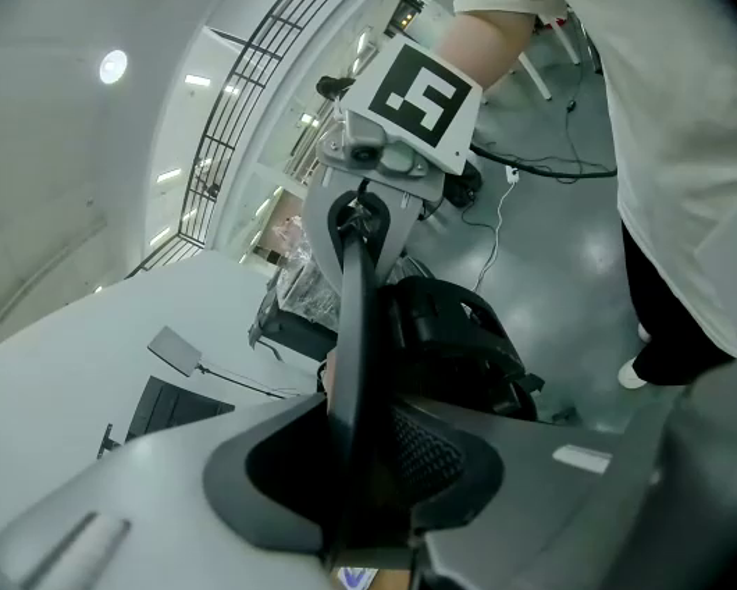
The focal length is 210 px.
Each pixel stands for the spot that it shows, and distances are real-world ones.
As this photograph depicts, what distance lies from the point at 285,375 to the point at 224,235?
401.0 cm

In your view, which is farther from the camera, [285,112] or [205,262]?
[285,112]

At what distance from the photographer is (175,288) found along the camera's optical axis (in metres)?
1.743

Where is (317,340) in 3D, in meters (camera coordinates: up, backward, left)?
(-0.392, -1.737, 0.434)

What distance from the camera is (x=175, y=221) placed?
554.1 centimetres

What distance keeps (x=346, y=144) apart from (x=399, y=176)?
50 millimetres

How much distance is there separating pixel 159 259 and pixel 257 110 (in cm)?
359.0

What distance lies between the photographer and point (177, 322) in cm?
153.3

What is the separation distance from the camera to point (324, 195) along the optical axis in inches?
6.23

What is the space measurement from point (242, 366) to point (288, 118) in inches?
185.95

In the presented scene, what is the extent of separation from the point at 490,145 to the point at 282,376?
302.0 cm

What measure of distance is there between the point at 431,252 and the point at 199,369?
7.097 ft

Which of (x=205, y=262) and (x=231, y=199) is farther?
(x=231, y=199)

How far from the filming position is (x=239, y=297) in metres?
2.256

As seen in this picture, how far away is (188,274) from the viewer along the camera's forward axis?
196.8cm

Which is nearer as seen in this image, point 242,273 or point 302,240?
point 302,240

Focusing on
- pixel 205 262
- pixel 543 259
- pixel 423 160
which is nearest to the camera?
pixel 423 160

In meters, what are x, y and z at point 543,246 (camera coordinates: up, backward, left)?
(0.274, -1.030, -1.031)

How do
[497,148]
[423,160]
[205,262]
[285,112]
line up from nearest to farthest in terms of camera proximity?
1. [423,160]
2. [497,148]
3. [205,262]
4. [285,112]

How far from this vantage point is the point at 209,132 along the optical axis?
2759 mm

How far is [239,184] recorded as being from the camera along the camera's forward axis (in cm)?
342.6

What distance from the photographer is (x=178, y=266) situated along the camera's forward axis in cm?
194.7

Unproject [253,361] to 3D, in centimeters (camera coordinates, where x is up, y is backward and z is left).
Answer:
(-64.8, -179.3, 109.7)
